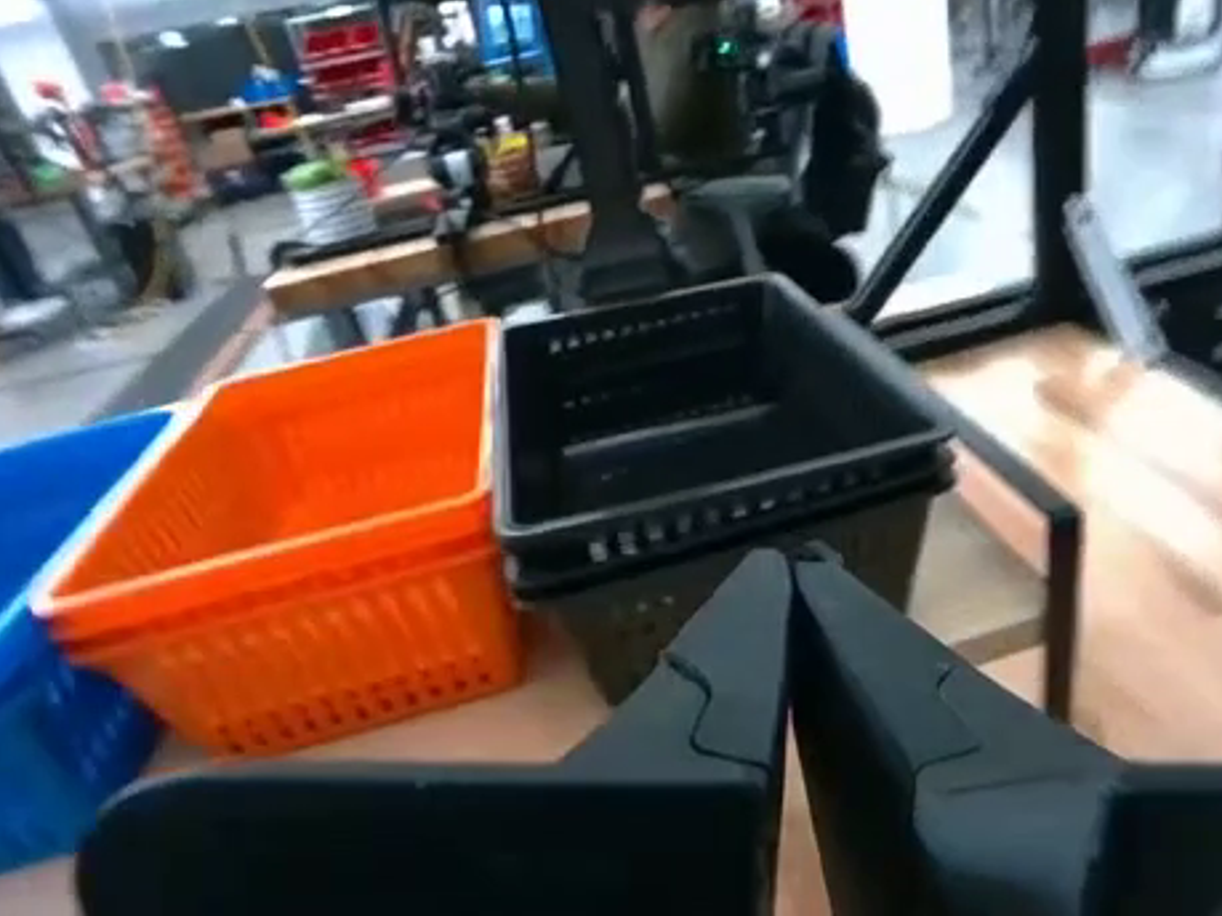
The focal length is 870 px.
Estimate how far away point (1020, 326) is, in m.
0.762
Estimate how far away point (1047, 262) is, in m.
0.740
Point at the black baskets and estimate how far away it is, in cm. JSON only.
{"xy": [714, 451], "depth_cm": 33.5}
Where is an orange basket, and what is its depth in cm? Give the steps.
Location: (302, 544)
Edge pixels: (42, 617), (490, 509)
Apparent size = √((490 - 42)² + (617 - 509)²) = 461 px
Physical size ≈ 10.9 cm
Depth = focal length × physical size / apparent size = 870 × 10.9 / 461 = 20.6 cm
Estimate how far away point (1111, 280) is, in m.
0.709
